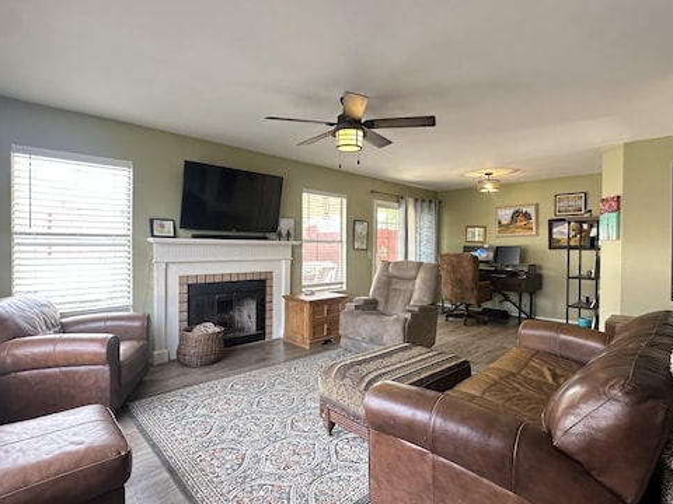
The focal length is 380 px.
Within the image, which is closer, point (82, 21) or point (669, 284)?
point (82, 21)

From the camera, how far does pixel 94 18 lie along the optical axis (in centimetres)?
192

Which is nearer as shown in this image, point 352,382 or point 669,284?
point 352,382

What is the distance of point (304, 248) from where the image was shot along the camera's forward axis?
5.18m

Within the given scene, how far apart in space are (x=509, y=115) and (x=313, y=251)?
9.83 ft

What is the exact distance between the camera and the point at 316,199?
5319mm

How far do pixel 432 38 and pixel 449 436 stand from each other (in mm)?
1971

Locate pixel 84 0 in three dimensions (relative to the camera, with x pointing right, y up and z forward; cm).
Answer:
(-120, 120, 178)

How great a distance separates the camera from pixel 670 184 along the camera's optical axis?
12.0 feet

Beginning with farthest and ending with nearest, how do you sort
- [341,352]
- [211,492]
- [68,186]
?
1. [341,352]
2. [68,186]
3. [211,492]

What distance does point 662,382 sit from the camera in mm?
1093

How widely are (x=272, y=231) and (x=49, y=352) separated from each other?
106 inches

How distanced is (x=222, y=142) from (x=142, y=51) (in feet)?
6.30

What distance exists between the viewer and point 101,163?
3.42 meters

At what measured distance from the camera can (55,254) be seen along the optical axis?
3.23 m

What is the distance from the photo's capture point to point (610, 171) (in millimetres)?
4208

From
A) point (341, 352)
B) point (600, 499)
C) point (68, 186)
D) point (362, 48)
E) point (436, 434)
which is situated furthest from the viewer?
point (341, 352)

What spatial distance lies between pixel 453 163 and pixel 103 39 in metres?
4.10

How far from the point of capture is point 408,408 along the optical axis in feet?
4.78

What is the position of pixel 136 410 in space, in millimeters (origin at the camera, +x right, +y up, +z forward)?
(-1424, -1133, 2668)

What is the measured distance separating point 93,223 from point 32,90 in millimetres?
1130

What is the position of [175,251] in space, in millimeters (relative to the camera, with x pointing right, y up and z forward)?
(-1654, 8, 3858)

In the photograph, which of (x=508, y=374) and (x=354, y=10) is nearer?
(x=354, y=10)
